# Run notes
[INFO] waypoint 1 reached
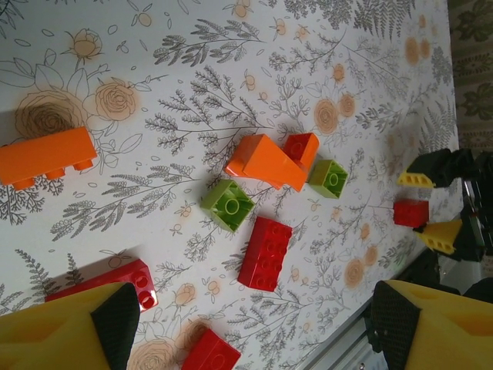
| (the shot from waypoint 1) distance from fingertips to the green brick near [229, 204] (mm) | 158 |
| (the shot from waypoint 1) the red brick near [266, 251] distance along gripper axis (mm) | 150 |
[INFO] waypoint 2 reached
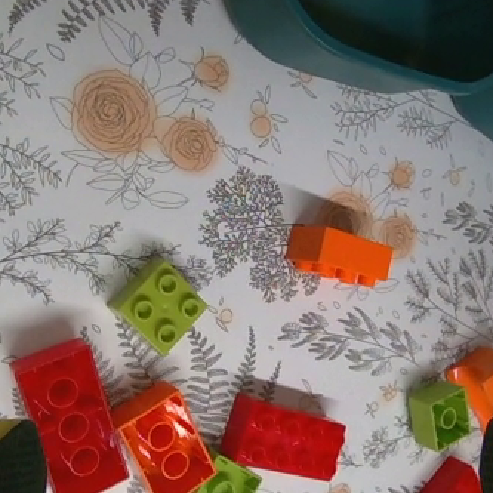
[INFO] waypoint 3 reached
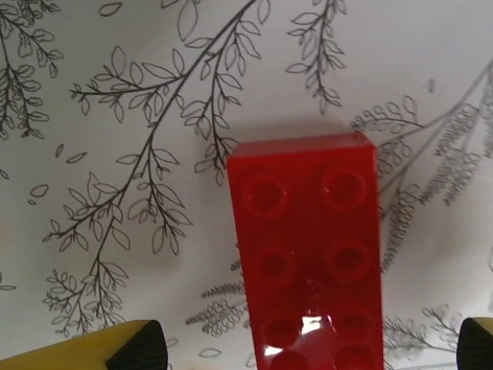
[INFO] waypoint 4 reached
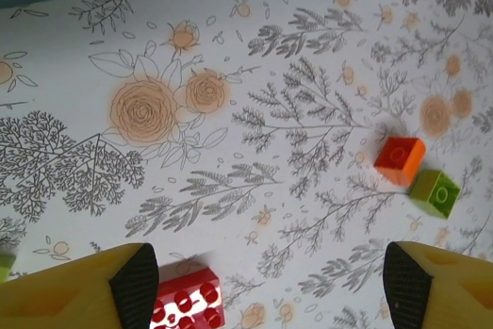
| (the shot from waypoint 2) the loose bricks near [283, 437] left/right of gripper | right |
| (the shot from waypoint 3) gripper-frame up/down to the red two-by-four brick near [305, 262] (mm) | up 18 |
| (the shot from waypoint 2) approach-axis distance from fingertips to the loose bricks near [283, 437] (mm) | 152 |
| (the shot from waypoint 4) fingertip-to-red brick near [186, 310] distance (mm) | 153 |
